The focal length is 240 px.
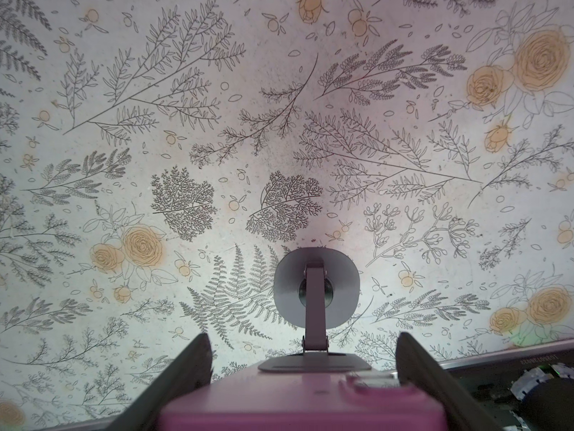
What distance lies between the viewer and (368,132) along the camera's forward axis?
0.623 feet

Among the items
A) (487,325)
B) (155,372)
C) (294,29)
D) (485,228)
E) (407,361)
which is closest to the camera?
(407,361)

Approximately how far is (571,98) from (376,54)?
15.3 cm

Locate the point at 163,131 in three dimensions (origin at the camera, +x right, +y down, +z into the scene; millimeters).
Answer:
(-102, -66, 208)

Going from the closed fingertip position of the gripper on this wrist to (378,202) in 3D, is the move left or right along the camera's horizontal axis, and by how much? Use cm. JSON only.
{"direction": "right", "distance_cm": 7.3}

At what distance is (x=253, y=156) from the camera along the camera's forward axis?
0.206 m

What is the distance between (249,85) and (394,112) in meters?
0.116

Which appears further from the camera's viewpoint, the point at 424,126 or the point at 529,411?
the point at 529,411

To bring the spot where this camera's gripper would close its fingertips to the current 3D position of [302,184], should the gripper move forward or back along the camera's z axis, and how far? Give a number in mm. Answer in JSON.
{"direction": "forward", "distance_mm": 112}

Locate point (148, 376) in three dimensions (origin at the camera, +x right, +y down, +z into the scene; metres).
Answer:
(-0.152, 0.167, 0.285)

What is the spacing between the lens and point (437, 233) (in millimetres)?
205

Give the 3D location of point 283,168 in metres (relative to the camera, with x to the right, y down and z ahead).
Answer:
(-0.002, -0.037, 0.206)

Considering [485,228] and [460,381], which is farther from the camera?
[460,381]

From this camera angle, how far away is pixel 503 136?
179 millimetres

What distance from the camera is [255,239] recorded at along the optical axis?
22.6 centimetres

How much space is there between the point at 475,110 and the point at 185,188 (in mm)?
246

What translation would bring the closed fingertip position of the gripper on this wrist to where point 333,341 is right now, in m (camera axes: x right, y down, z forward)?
(0.042, 0.072, 0.152)

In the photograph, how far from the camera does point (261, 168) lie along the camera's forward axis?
0.683 ft

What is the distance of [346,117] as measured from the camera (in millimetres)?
189

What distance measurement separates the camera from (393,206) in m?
0.204

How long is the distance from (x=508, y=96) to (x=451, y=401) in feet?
0.701

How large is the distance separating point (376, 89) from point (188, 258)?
0.215 meters

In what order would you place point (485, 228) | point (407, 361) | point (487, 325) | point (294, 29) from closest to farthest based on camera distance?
1. point (407, 361)
2. point (294, 29)
3. point (485, 228)
4. point (487, 325)

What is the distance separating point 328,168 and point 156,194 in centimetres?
15.3

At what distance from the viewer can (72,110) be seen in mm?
211

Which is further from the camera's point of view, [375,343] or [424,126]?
[375,343]

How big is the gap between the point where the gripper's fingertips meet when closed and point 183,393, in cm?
4.2
